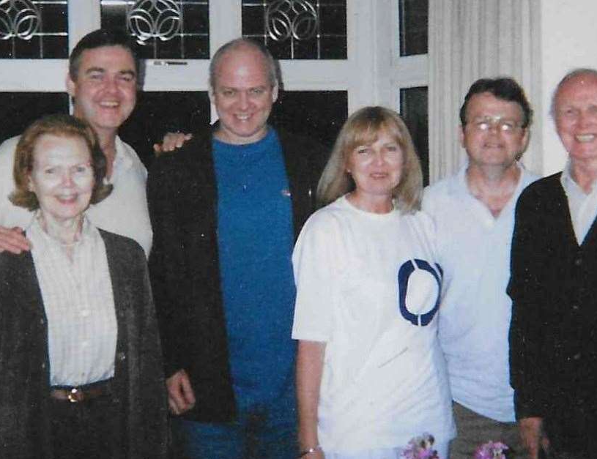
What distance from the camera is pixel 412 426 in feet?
6.19

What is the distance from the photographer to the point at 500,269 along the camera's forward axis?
7.28 ft

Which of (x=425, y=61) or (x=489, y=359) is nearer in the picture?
(x=489, y=359)

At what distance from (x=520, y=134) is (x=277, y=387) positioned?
3.14ft

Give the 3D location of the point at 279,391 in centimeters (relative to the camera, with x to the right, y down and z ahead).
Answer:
(-5, 43, 220)

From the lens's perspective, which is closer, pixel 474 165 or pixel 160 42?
pixel 474 165

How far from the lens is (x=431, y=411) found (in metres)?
1.92

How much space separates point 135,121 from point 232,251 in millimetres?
2123

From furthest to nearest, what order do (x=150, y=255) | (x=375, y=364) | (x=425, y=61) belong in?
(x=425, y=61)
(x=150, y=255)
(x=375, y=364)

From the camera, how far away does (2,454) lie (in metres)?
1.79

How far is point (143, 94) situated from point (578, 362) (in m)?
2.77

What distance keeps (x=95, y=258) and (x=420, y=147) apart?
2497 millimetres

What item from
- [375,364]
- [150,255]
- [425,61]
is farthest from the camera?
[425,61]

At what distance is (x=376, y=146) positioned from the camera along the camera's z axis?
6.60 feet

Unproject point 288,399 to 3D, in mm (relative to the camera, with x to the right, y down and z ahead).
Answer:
(-25, 456, 2214)

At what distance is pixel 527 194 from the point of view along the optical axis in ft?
7.14

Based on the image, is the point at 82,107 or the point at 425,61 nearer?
the point at 82,107

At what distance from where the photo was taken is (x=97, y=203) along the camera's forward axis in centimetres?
202

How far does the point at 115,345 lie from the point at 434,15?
2.39 m

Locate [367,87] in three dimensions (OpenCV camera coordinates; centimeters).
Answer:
(35, -73, 425)

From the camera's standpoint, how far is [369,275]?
6.35ft

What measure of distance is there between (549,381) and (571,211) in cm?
43

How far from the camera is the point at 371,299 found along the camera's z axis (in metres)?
1.92
